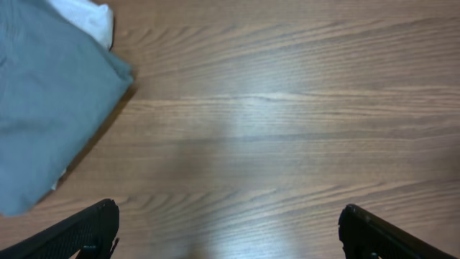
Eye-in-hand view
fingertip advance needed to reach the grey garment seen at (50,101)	24.5 cm
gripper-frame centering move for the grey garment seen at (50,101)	left by 25.9 cm, then down by 3.6 cm
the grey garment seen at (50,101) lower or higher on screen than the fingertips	higher
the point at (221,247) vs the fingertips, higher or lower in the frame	lower
